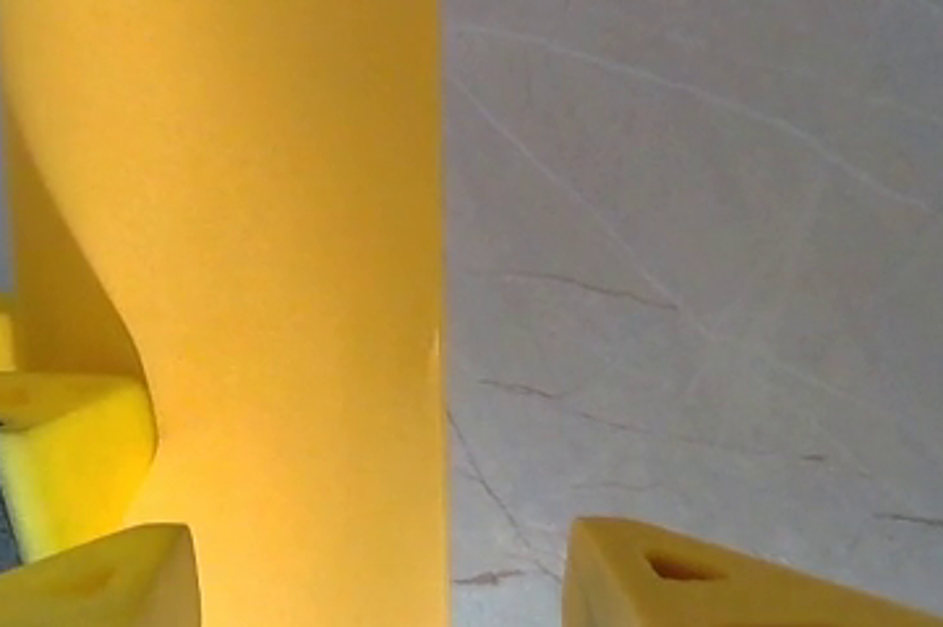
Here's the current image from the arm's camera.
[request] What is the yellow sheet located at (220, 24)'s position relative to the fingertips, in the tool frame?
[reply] Left by 1.0 in, up by 0.9 in, forward by 3.8 in
